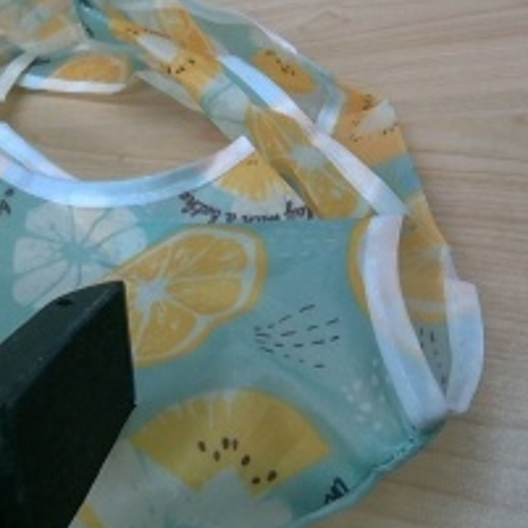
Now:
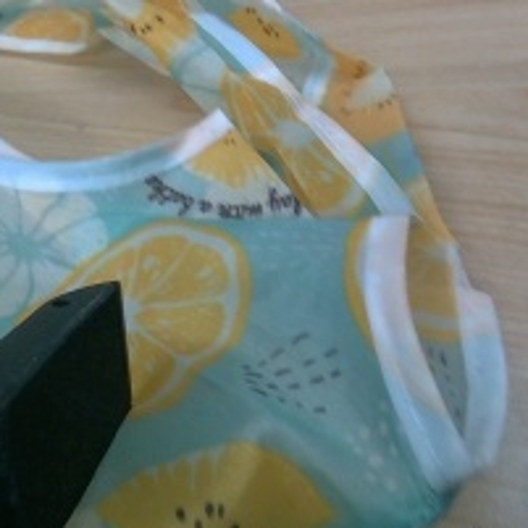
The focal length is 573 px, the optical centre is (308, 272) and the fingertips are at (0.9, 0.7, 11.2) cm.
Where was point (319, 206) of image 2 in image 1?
[329, 218]
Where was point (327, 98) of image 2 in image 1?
[337, 127]
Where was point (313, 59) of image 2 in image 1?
[326, 93]
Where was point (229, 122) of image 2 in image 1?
[252, 146]
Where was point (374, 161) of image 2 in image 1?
[378, 179]
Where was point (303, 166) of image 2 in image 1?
[316, 185]
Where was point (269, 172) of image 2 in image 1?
[286, 187]
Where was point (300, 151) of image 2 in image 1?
[314, 171]
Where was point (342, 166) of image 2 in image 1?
[350, 185]
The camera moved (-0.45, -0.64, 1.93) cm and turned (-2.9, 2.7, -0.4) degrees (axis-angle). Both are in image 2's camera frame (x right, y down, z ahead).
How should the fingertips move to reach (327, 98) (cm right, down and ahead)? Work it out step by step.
Match in image 1: (337, 127)
Lens distortion: small
Without the rotation = (337, 127) rotated by (2.9, -2.7, 0.4) degrees = (311, 96)
Disparity in x = 311 - 327 = -16 px
Pixels from centre = 311 - 308 = 3 px
Depth = (focal length * move right - pixels from centre * move ahead) / disparity = (573 * (-0.45) - 3 * 1.93) / (-16) = (-257.85 - 5.79) / (-16) = -263.64 / (-16) = 16.5 cm
Right of the camera = (x - centre x) * depth / focal length = (327 - 308) * 16.5 / 573 = 0.5 cm
Down from the camera = (y - centre y) * depth / focal length = (98 - 272) * 16.5 / 573 = -5.0 cm
Offset = (right, down, depth) - fingertips = (0.5, -5.0, 16.5) - (0.9, 0.7, 11.2) = (-0.4, -5.7, 5.3) cm
Between the fingers? no
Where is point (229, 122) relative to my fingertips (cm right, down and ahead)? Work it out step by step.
Match in image 1: (252, 146)
Lens distortion: small
Without the rotation = (252, 146) rotated by (2.9, -2.7, 0.4) degrees = (225, 114)
Disparity in y = 114 - 122 = -8 px, too small to triangulate
Estimated depth: about 16.2 cm
Right of the camera = (x - centre x) * depth / focal length = (229 - 308) * 16.2 / 573 = -2.2 cm
Down from the camera = (y - centre y) * depth / focal length = (122 - 272) * 16.2 / 573 = -4.2 cm
Offset = (right, down, depth) - fingertips = (-2.2, -4.2, 16.2) - (0.9, 0.7, 11.2) = (-3.1, -4.9, 5.0) cm
Between the fingers? no
